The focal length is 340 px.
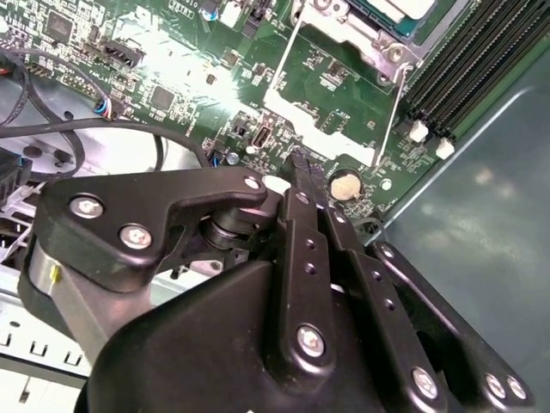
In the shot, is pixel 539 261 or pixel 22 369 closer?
pixel 539 261

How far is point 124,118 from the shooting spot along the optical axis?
0.200m

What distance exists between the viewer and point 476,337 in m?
0.094

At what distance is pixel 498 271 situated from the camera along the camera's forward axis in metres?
0.152

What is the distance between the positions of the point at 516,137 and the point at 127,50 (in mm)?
207

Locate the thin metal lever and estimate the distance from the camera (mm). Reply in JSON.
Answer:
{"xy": [394, 112], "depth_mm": 194}

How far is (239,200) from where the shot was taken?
0.341 ft

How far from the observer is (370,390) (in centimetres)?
6.8

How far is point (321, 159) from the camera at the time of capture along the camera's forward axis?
0.214 m

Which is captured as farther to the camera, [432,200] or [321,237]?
[432,200]

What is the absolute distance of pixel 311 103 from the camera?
0.194 metres

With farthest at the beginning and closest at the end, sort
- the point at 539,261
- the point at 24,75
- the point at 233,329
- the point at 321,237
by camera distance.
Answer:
the point at 24,75, the point at 539,261, the point at 321,237, the point at 233,329

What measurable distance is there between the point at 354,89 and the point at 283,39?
48 mm

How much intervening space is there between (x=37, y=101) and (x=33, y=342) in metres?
0.134

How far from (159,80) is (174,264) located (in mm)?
128

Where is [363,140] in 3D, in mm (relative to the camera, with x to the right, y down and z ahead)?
(54, -39, 207)

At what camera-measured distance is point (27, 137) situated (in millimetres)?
222

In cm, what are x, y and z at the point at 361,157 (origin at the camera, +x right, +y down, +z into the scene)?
(5.5, -2.9, 21.4)
